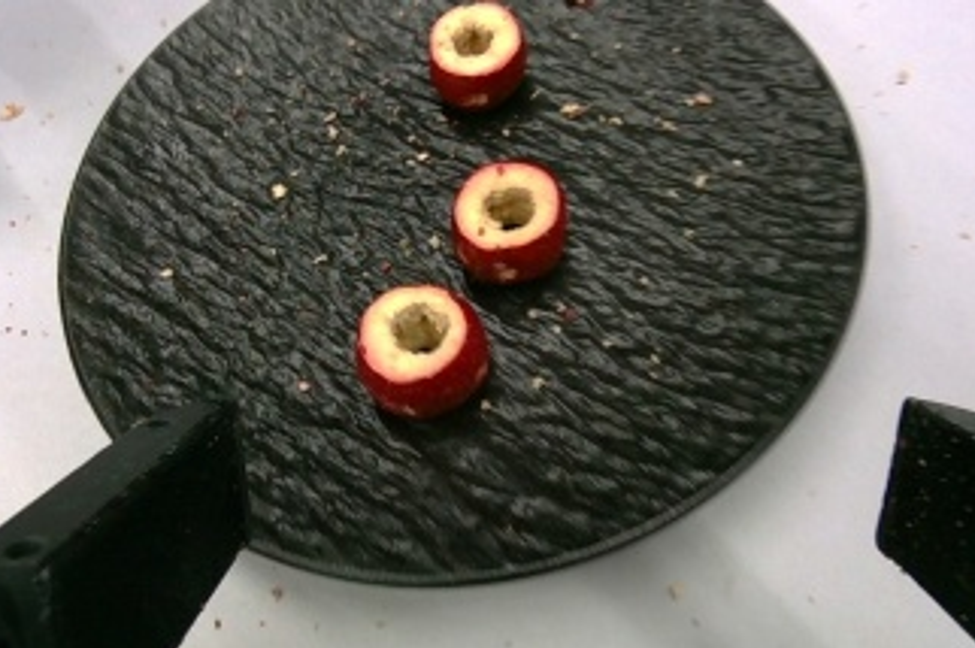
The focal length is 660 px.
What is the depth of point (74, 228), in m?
0.176
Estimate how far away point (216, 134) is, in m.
0.197
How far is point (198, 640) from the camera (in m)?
0.153
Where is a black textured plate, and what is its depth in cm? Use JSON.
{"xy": [664, 346], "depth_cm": 15.8}
